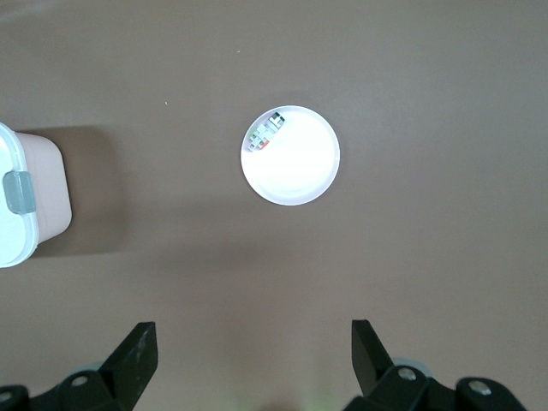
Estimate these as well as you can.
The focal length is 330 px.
> how far between point <280, 175> and point <482, 53>
In inches, please.
~16.8 inches
> What distance is the point at <295, 171> from the camera at? In inches, please.
The camera is 24.9 inches from the point at <295, 171>.
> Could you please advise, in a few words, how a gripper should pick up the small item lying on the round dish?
Pinch it gently from above.
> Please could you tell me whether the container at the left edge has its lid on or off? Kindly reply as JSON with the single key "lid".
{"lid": "on"}
> How far is point <280, 175> from me, looking through this camera? In inches, please.
25.0 inches, roughly.
> How far is point <229, 240> to the point at <295, 171>? In inches, please.
Roughly 7.5 inches.
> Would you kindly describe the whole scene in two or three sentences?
A round white dish with a small, mostly clear and white object near its edge sits on a plain greyish-brown surface. Part of a white container with a grey-blue clip is visible at the left edge. Two black gripper parts reach in from the bottom of the photo.
